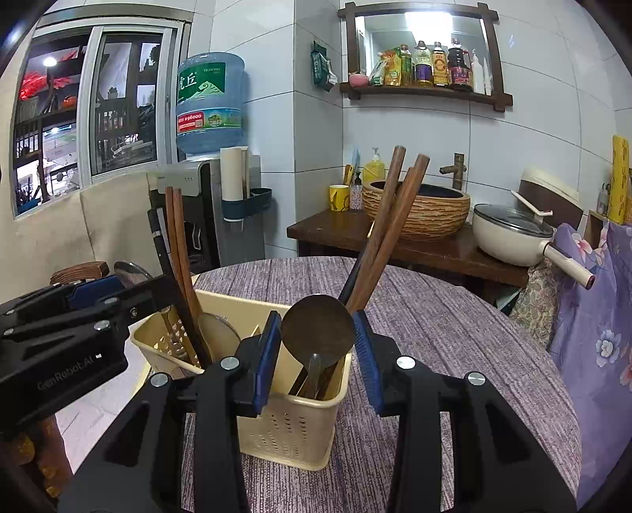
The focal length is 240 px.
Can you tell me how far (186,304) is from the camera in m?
0.167

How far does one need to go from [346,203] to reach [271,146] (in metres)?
0.398

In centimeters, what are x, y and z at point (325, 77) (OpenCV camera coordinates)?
(3.3, -66.2, 72.9)

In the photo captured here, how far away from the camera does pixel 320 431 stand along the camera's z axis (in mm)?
113

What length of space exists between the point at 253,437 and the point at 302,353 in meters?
0.106

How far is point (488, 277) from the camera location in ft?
1.768

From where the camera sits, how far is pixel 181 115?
2.098 feet

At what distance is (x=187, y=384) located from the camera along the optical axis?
0.217ft

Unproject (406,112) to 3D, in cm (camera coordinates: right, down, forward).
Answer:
(38.9, -61.9, 87.0)

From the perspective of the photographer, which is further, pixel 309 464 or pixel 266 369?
pixel 309 464

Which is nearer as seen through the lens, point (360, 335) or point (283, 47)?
point (360, 335)

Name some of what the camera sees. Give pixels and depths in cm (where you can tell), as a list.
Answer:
- cream plastic utensil basket [292,430]: 11.9 cm
- purple floral cloth [593,316]

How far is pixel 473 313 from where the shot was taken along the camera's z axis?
0.366m

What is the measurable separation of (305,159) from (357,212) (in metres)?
0.309

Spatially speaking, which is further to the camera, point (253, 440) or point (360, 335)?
point (253, 440)

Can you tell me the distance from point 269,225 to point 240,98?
0.514 metres

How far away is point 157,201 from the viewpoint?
0.812m

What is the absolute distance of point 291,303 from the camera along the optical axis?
1.370ft
